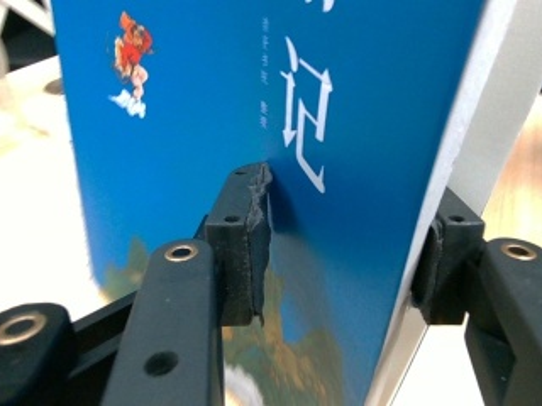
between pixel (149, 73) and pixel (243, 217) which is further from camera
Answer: Pixel (149, 73) is the more distant one.
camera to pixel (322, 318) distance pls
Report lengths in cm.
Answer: Roughly 10.1 cm.
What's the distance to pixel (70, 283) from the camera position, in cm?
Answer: I'd say 22.9 cm.
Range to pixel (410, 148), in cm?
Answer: Looks like 6.8 cm.
